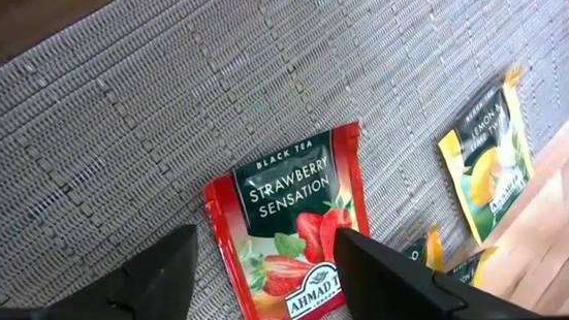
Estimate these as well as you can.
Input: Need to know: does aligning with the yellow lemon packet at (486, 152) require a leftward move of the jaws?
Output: no
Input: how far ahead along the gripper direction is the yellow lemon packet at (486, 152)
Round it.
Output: About 0.07m.
